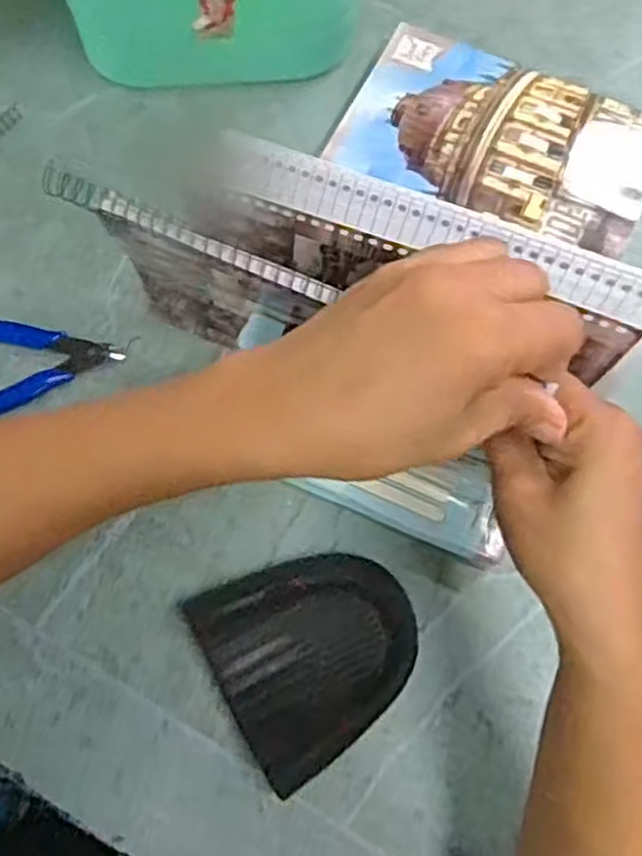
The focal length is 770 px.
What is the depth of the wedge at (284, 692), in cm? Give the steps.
Endpoints: (198, 592), (298, 791)
Real size: about 11.7 cm
Apparent size = sqrt((298 - 198)^2 + (791 - 592)^2) = 223 px
Distance = focal length * real size / apparent size = 770 * 11.7 / 223 = 40.4 cm
